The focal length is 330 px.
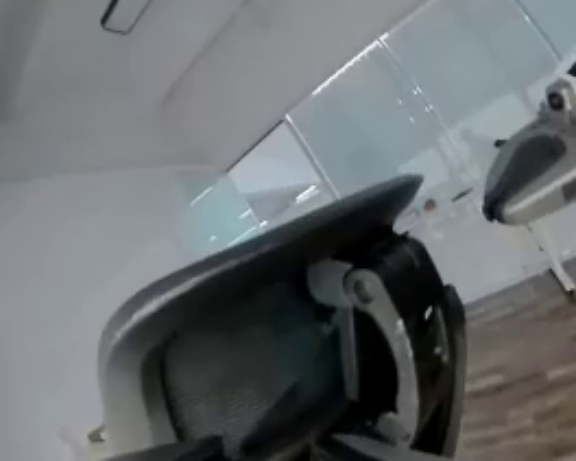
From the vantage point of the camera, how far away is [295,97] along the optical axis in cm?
305.0

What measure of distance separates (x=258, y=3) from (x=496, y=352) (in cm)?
353.2

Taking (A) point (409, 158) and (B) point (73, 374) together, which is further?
(A) point (409, 158)

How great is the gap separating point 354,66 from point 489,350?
8.176 ft

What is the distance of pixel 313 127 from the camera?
3091 mm

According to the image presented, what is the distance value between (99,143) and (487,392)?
11.388 ft

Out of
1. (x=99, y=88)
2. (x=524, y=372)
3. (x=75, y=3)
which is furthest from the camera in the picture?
(x=99, y=88)

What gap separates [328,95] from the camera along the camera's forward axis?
116.98 inches

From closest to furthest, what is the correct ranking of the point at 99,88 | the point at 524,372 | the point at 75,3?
the point at 524,372 → the point at 75,3 → the point at 99,88

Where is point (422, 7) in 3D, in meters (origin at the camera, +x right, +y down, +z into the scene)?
(1.096, -1.864, 2.434)

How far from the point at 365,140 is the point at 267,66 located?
120.2 centimetres

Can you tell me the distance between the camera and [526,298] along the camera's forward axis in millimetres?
2038

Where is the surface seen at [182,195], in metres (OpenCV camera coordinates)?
(-1.015, -0.352, 3.108)

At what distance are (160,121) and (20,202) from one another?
1810mm

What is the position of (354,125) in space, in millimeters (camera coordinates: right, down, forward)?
(584, -932, 2881)

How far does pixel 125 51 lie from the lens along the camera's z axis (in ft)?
9.033

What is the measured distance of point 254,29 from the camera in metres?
3.046

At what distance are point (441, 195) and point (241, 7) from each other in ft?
8.552

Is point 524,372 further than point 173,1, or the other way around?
point 173,1

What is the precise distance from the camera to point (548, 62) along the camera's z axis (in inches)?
79.95

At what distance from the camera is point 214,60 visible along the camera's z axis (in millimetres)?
3285

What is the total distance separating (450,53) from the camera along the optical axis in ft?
7.865

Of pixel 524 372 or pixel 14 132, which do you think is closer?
pixel 524 372
